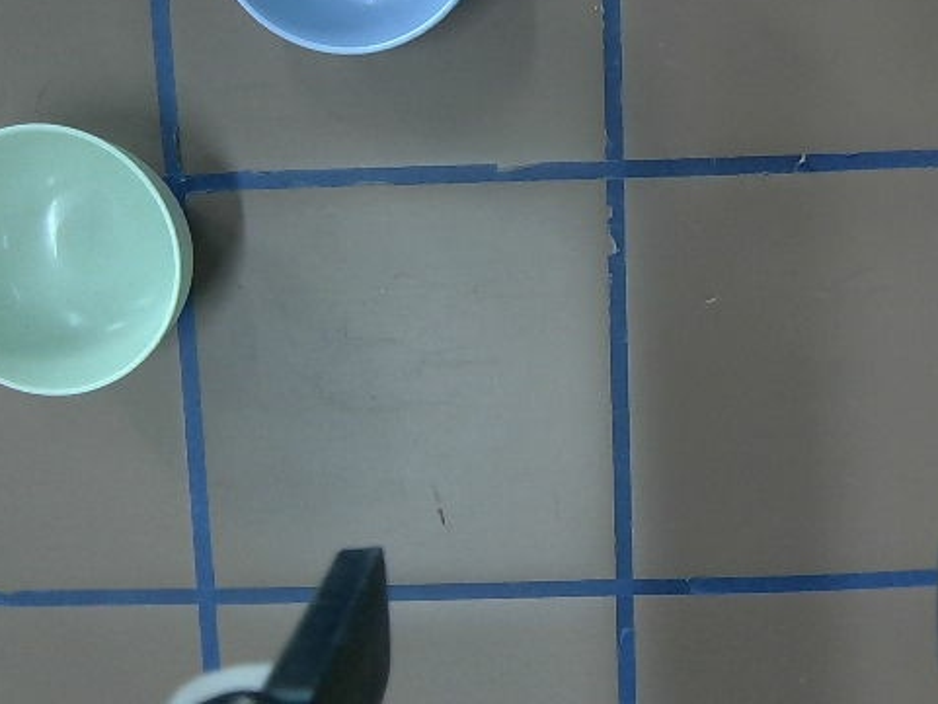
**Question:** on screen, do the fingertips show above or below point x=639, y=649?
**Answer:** Above

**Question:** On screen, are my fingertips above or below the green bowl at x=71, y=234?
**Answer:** Below

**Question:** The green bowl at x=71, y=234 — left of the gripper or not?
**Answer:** Yes

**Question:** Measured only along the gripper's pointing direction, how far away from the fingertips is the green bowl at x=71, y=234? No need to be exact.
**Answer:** 0.33 m

